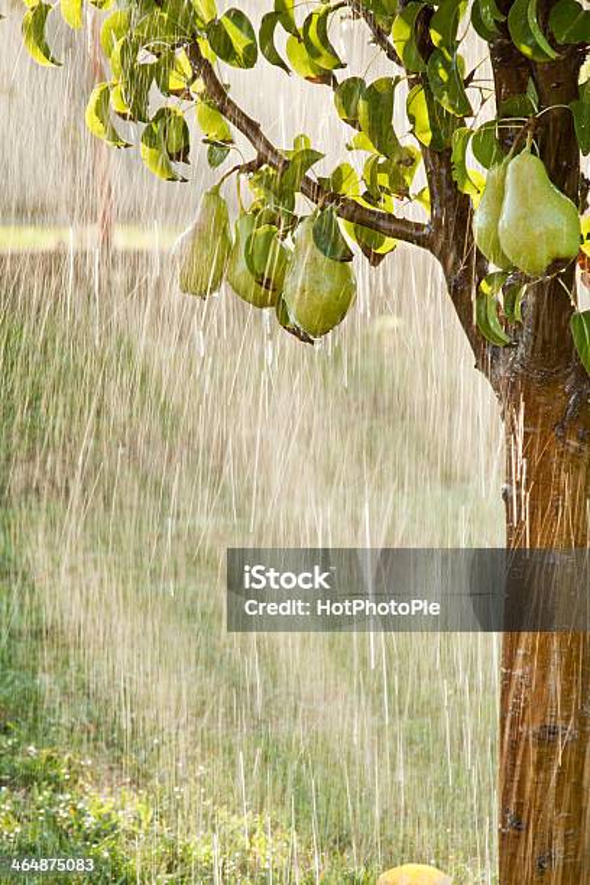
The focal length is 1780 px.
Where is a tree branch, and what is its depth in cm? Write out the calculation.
Pixel: (307, 182)
Edges: (188, 58), (428, 246)
Size in the image = √((428 - 188)² + (246 - 58)²) = 305 px
Actual size ≈ 26.0 cm
Depth = focal length × actual size / size in the image = 1780 × 26.0 / 305 = 151.7 cm
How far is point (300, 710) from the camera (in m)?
2.22
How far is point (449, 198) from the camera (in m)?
1.50
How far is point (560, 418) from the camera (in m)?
1.52
